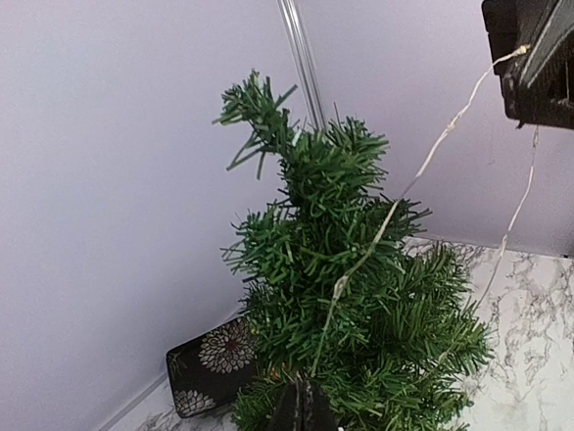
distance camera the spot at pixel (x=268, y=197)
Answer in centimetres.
79.9 cm
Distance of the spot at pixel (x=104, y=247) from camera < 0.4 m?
no
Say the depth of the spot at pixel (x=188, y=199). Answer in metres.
0.642 m
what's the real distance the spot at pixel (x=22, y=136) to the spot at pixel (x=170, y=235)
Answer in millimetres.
337 mm
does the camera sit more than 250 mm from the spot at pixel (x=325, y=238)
no
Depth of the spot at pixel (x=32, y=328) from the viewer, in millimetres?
424 mm
